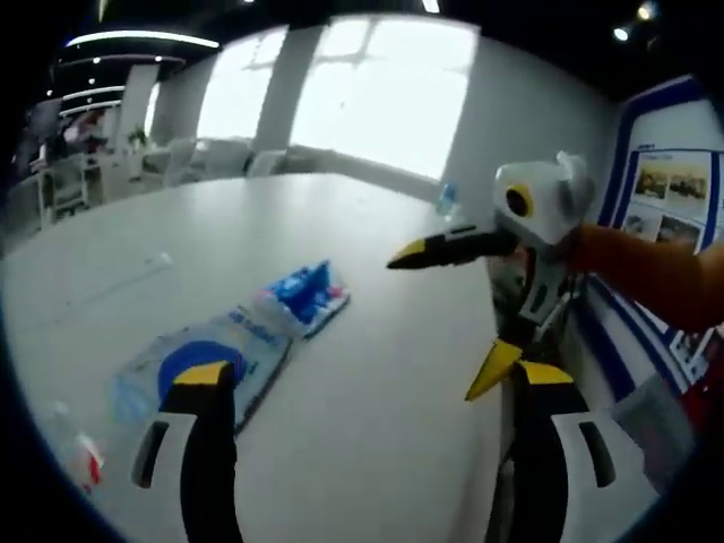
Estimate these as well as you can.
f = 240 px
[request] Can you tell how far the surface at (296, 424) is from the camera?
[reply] About 7.2 inches.
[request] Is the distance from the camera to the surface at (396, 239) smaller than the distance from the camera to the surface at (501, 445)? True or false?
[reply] false
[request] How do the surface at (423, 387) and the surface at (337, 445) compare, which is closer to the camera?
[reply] Pretty sure it's the surface at (337, 445).
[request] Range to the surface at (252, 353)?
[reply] Approximately 9.0 inches.
